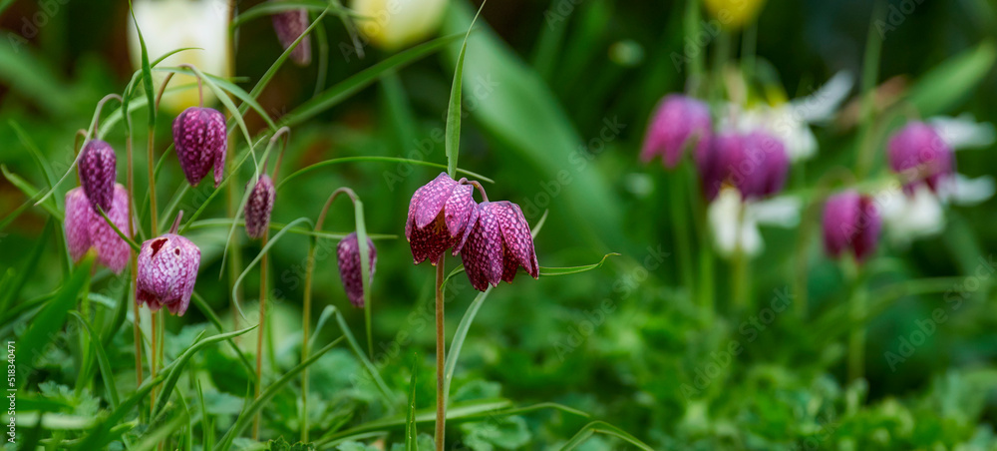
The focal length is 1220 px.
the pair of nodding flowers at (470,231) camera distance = 55.3 centimetres
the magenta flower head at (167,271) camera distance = 55.5 centimetres
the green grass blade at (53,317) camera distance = 54.5 centimetres
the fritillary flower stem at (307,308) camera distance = 66.3 centimetres
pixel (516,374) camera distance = 82.8 centimetres
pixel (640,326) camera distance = 93.5 centimetres
